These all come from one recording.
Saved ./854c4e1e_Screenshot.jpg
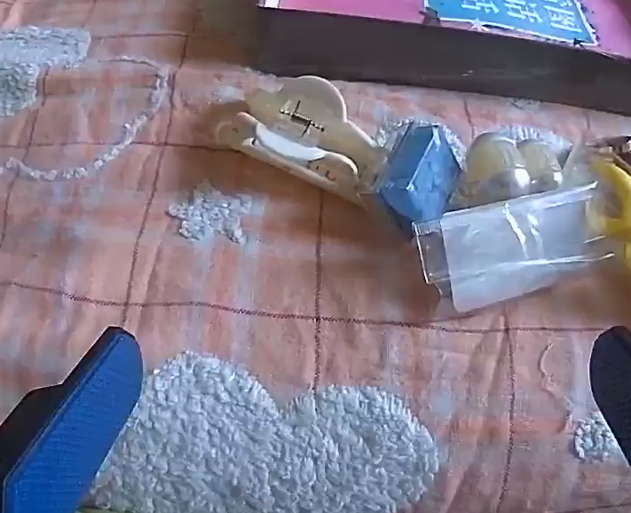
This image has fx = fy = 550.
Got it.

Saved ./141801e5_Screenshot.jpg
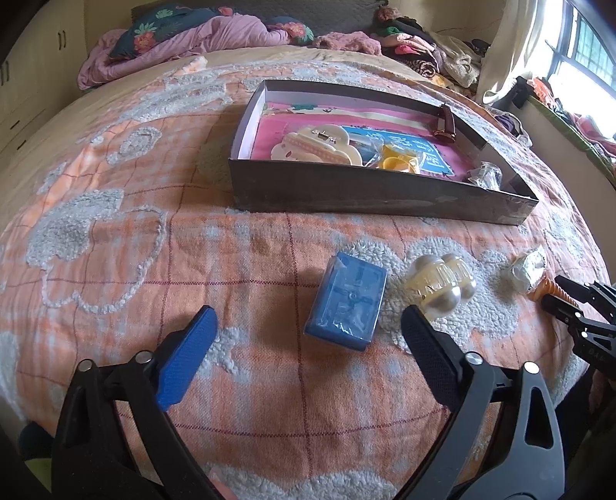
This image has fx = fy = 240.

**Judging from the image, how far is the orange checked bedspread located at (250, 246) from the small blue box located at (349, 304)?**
About 2.6 inches

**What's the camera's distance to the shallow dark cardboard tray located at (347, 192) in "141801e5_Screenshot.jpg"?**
About 5.9 inches

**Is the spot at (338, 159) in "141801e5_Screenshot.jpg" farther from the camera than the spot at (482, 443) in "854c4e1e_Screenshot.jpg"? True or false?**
False

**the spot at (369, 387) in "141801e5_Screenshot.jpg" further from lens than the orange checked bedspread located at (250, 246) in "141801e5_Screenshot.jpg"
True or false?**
False

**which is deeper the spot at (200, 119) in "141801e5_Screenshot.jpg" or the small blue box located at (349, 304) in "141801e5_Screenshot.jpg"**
The spot at (200, 119) in "141801e5_Screenshot.jpg"

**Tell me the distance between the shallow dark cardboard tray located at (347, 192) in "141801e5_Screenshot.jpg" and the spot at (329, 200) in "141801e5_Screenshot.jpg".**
About 0.5 inches

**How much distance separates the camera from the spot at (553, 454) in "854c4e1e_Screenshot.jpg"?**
About 7.6 inches

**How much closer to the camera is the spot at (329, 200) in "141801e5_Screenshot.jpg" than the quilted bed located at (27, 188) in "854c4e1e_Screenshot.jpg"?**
3.3 inches

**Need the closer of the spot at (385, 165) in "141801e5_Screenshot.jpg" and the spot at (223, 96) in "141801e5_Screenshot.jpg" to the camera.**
The spot at (385, 165) in "141801e5_Screenshot.jpg"

